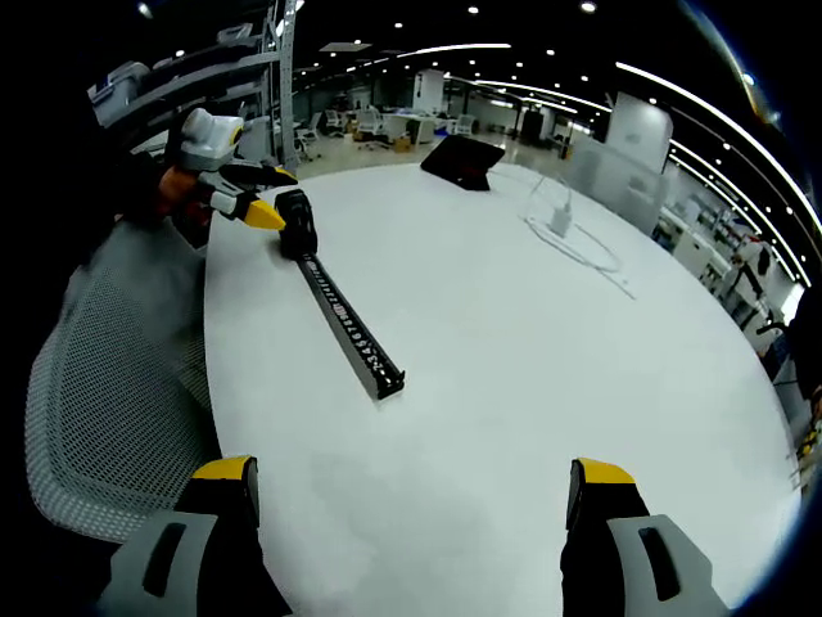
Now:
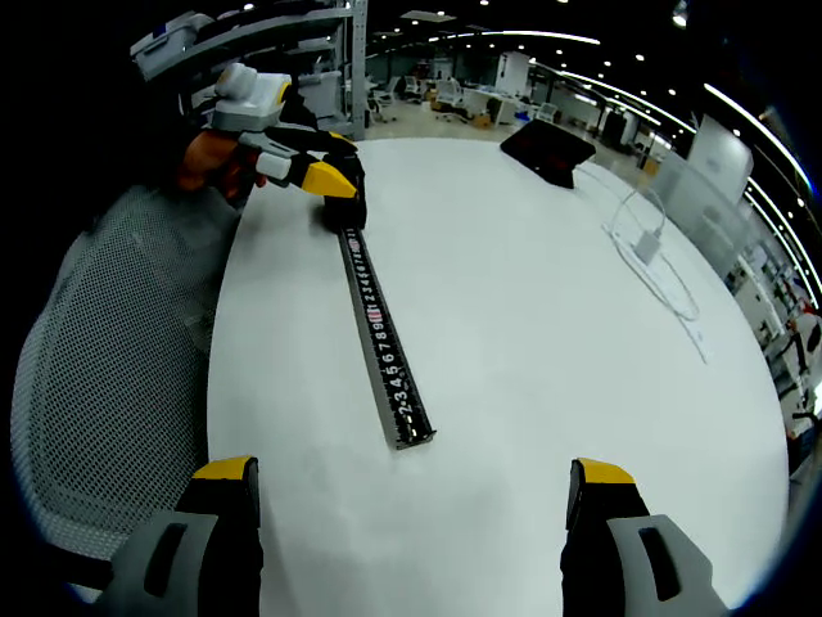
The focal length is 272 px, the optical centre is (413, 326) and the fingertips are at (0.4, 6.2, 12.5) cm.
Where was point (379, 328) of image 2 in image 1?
[353, 330]
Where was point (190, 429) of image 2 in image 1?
[191, 431]
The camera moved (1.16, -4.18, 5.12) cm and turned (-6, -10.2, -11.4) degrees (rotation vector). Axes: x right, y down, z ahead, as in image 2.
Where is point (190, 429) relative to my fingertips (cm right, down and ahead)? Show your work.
Match in image 1: (191, 431)
Lens distortion: too large to triangulate
Depth ≈ 14.2 cm
Right of the camera ≈ -16.7 cm
Down from the camera ≈ 7.7 cm
Offset = (right, down, depth) − fingertips = (-16.7, 7.7, 14.2) − (0.4, 6.2, 12.5) = (-17.1, 1.5, 1.7) cm
Between the fingers? no
